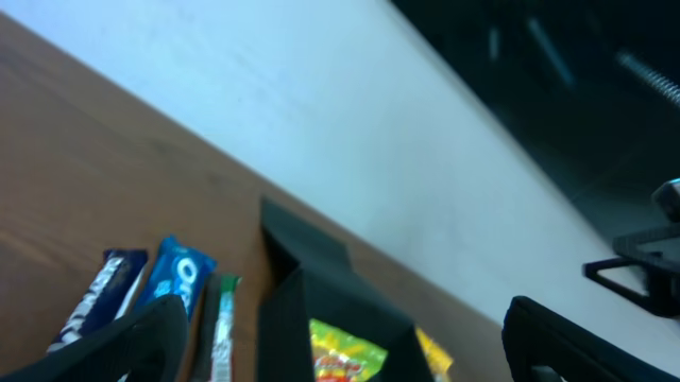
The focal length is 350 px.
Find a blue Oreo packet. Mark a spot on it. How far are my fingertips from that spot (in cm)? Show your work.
Where the fingertips would meet: pixel (339, 313), depth: about 9.5 cm
Blue Oreo packet: pixel (183, 268), depth: about 31.5 cm
Ahead = object depth - fingertip depth = 31.5 - 9.5 = 22.0 cm
Right of the fingertips: about -14.5 cm
Down from the fingertips: about 3.8 cm
Total distance = sqrt(ahead^2 + right^2 + down^2) = sqrt(22.0^2 + (-14.5)^2 + 3.8^2) = 26.6 cm
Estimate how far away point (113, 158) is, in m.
0.41
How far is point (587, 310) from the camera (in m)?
1.10
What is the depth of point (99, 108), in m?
0.46
